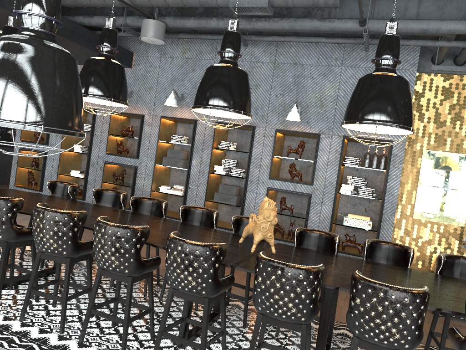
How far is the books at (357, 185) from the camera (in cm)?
647.5
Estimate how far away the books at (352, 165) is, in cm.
649.9
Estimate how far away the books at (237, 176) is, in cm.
714.7
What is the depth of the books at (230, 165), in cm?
716.8
